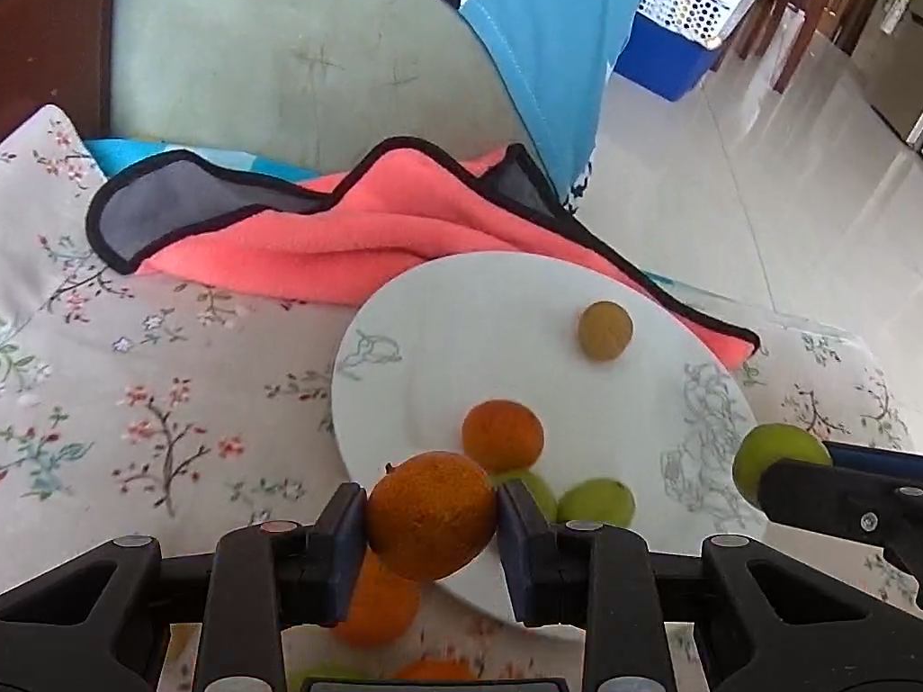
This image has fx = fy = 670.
Q1. If someone blew on the white plate located at column 642, row 370 from the side facing the middle of the photo, which way would it drift in the image, left or right?
Options: right | left
A1. right

Q2. If a hook dragged the brown round fruit located at column 605, row 331 horizontally until it reached the nearer side edge of the picture, would it move left or right?
Options: left | right
A2. right

